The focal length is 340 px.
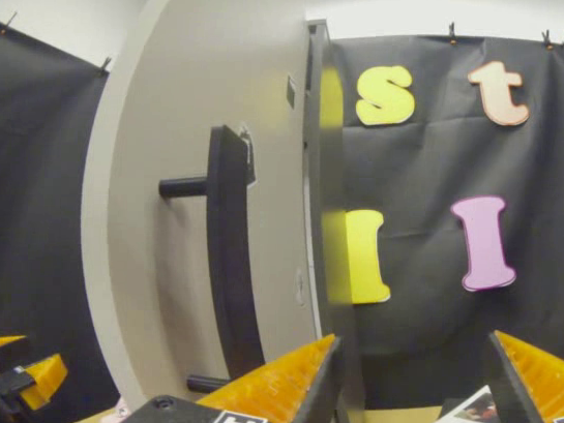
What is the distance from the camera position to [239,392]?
0.10 metres

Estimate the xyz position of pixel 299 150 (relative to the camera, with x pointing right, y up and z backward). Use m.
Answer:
(0.022, 0.098, -0.470)

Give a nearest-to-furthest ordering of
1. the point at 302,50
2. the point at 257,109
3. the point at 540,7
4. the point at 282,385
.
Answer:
the point at 282,385 → the point at 257,109 → the point at 302,50 → the point at 540,7

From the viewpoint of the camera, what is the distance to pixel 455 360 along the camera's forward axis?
2.379 ft

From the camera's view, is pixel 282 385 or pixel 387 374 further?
pixel 387 374

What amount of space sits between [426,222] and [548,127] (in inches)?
20.30

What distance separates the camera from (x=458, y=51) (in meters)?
0.91

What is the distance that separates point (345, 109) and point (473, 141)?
419mm

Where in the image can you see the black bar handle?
(228, 244)

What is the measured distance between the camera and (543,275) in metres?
0.67

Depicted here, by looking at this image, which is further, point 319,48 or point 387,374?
point 387,374

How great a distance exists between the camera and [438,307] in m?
0.77

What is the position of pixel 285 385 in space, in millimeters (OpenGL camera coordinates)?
(-5, -71, -109)

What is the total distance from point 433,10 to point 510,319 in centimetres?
127.2

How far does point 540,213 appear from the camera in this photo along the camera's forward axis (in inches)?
27.50

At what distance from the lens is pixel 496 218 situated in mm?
745

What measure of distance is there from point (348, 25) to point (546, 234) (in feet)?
3.64

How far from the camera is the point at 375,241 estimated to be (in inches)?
33.52
